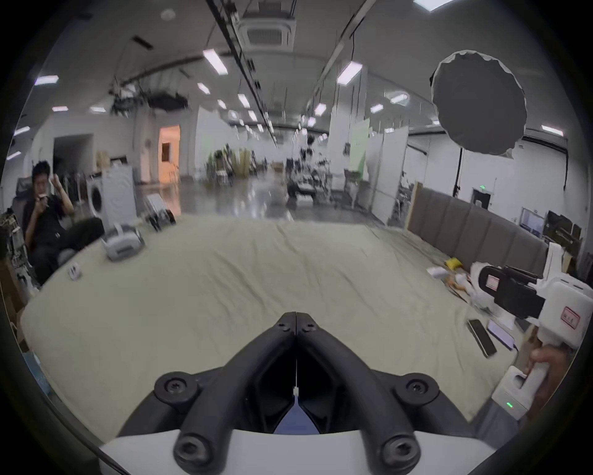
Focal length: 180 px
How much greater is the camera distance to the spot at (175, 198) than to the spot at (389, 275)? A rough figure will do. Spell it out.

two hundred ninety-four centimetres

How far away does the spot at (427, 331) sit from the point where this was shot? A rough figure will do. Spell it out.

thirty-five centimetres

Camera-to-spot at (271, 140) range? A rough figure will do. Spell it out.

six hundred thirty-six centimetres

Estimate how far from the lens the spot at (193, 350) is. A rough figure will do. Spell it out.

twenty-six centimetres

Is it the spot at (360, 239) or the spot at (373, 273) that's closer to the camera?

the spot at (373, 273)

